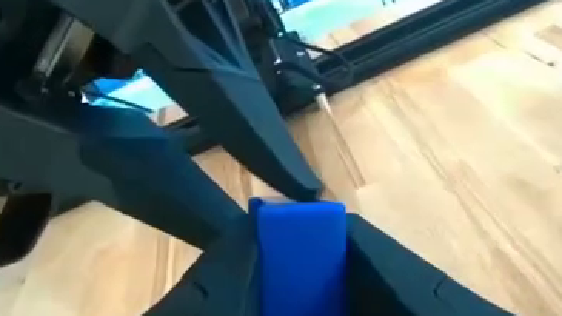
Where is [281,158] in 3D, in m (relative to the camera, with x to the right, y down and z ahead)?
(0.000, 0.000, 0.112)

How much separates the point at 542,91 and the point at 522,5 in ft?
0.555

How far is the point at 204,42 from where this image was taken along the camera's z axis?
127 mm

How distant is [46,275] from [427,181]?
0.387 meters

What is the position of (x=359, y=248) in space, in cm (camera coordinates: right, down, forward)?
(1.3, 1.6, 8.6)

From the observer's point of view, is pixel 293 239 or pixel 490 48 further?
pixel 490 48

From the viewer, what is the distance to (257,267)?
0.274ft

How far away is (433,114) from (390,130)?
41 millimetres

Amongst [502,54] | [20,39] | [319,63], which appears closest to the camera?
[20,39]

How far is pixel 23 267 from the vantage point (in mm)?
538

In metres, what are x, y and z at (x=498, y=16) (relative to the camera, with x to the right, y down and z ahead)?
(0.236, -0.155, 0.547)

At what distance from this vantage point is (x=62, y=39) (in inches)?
4.98

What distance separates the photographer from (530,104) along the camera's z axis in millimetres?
416

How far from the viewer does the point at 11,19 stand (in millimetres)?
119

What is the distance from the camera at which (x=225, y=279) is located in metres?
0.073

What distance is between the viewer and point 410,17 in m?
0.608

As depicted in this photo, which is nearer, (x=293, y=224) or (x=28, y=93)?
(x=293, y=224)

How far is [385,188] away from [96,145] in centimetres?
31.4

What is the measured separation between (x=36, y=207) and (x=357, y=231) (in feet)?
0.411

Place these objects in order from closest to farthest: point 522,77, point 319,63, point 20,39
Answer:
point 20,39 < point 522,77 < point 319,63

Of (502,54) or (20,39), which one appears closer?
(20,39)

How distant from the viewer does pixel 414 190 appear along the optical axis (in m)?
0.392

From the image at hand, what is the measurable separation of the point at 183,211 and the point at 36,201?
0.265ft
